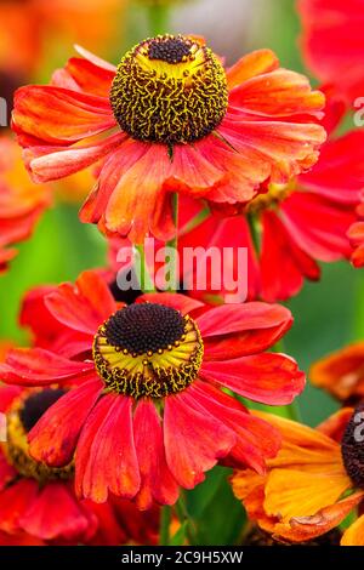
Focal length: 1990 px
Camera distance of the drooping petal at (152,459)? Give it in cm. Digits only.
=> 34.9
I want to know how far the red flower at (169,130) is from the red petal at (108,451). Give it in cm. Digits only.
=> 6.0
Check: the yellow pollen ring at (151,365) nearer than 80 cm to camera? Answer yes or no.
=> Yes.
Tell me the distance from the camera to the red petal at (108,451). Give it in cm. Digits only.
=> 34.9
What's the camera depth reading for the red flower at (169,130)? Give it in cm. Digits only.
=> 36.4
